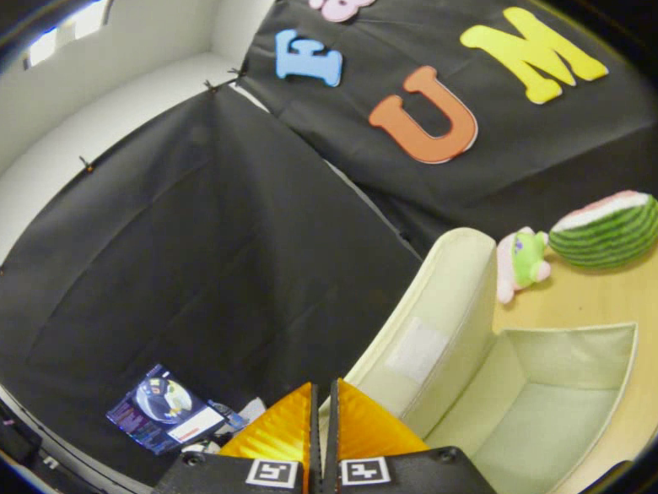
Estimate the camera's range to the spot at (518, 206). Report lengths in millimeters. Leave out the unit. 699
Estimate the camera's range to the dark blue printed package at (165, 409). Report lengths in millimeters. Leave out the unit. 660
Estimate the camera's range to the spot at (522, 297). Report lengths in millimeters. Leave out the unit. 547
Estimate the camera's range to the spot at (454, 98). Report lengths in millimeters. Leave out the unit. 648
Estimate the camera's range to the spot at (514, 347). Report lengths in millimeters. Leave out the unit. 300
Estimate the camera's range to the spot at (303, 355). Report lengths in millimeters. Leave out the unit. 981
